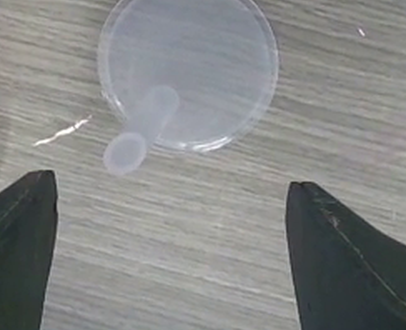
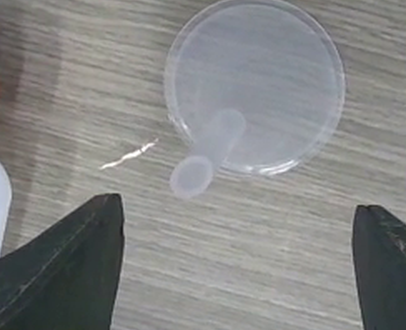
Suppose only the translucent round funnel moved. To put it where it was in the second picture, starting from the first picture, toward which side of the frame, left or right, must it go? Right.
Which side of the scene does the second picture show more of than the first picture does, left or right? Left.
